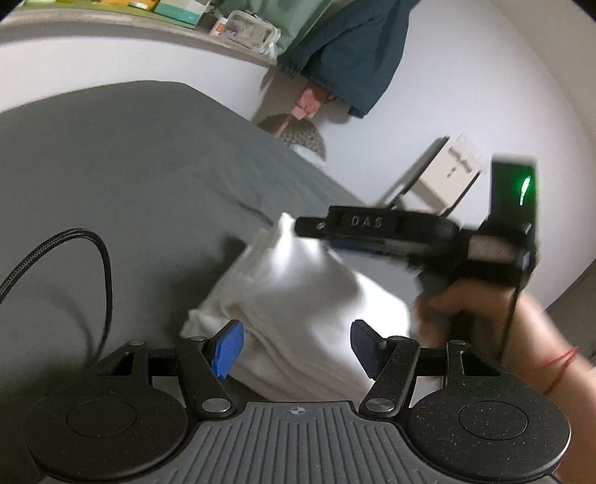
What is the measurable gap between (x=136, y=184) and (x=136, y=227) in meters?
0.059

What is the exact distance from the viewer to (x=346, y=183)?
1738 millimetres

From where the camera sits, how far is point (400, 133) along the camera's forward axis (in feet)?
4.926

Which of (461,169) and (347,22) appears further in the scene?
(461,169)

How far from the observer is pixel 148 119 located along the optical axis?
1.064 ft

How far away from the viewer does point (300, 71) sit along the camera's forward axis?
1.114 metres

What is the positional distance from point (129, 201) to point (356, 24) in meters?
1.302

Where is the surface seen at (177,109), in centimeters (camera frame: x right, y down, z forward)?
(-20.2, -25.4, 40.2)

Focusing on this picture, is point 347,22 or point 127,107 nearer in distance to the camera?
point 127,107

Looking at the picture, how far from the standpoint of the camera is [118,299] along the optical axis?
0.500 ft

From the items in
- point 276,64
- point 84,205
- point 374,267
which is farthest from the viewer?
point 276,64

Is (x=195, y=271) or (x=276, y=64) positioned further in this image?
(x=276, y=64)

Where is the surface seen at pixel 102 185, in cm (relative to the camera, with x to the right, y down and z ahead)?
(-16.9, -6.4, 19.8)

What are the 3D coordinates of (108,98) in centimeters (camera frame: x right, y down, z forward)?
(-28.0, -23.9, 29.9)

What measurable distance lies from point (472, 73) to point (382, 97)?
651mm

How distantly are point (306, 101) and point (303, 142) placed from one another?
0.383 meters

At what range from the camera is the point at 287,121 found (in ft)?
4.651

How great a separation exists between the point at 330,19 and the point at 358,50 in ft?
0.678

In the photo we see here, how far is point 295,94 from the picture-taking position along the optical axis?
1.409 metres

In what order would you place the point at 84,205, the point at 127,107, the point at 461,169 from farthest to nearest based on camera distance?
the point at 461,169 → the point at 127,107 → the point at 84,205

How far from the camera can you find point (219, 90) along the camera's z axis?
90.0cm

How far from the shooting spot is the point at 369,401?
0.063m
